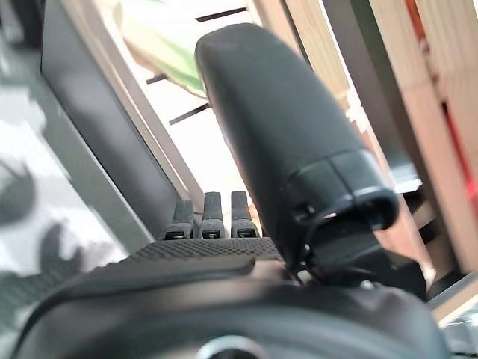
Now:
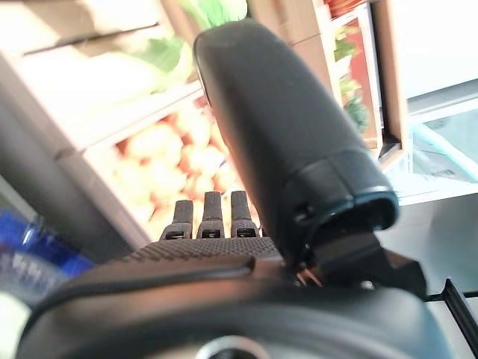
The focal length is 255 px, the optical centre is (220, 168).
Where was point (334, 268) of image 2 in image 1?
on the gripper
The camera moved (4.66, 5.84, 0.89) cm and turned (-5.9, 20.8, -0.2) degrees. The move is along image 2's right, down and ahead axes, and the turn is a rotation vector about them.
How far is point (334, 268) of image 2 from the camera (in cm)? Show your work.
In image 1: it moves with the camera, so can't triangulate
Depth ≈ 5.9 cm
